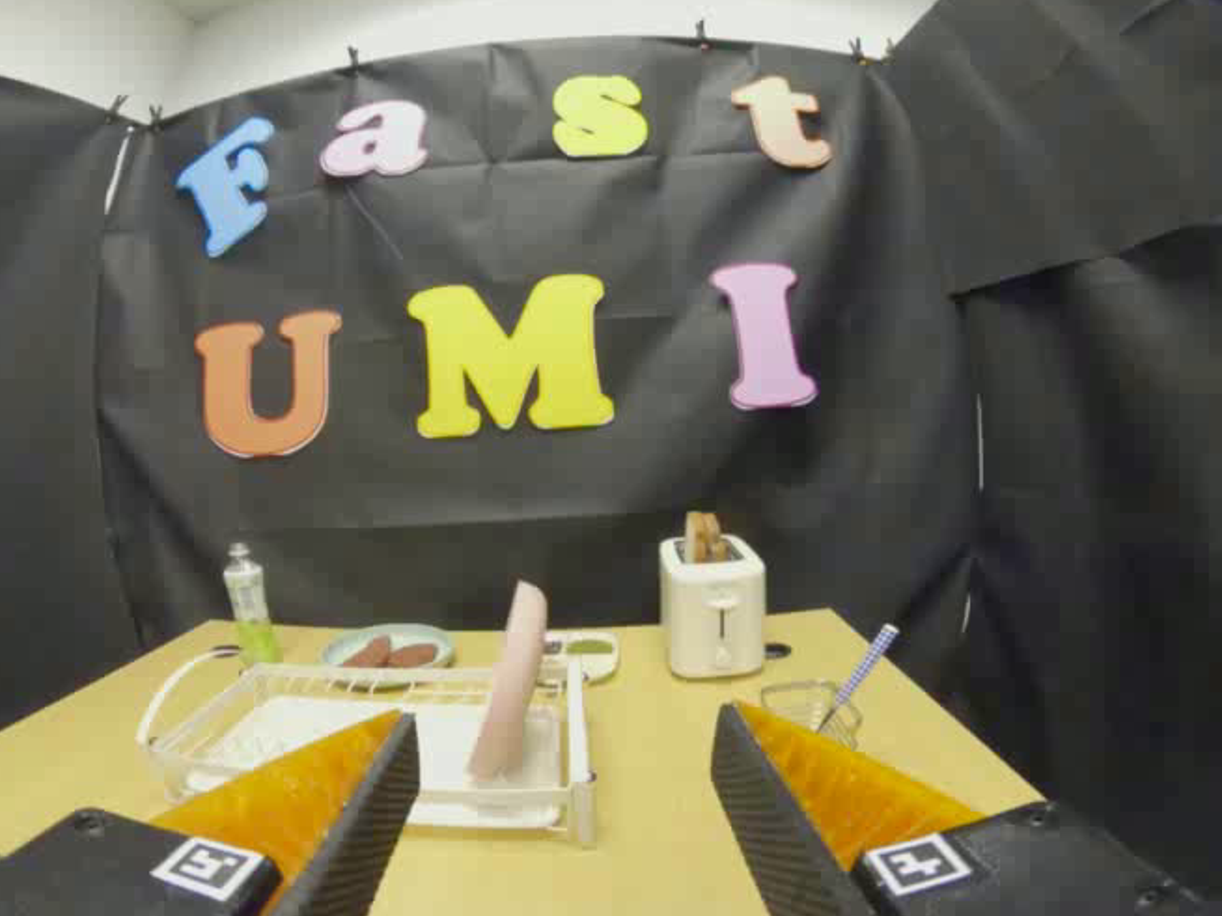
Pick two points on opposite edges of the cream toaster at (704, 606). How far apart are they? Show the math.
Physical size: about 12.8 cm
Edges: (660, 609), (763, 604)
Size in the image = sqrt((763 - 660)^2 + (609 - 604)^2) = 103 px
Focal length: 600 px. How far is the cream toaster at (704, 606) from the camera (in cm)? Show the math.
Distance = focal length * physical size / size in the image = 600 * 12.8 / 103 = 74.6 cm
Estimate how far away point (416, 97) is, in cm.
95.1
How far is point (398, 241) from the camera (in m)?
0.985
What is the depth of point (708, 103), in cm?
95.5
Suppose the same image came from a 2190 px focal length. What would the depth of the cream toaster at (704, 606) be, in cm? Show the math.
Distance = focal length * physical size / size in the image = 2190 * 12.8 / 103 = 272.2 cm
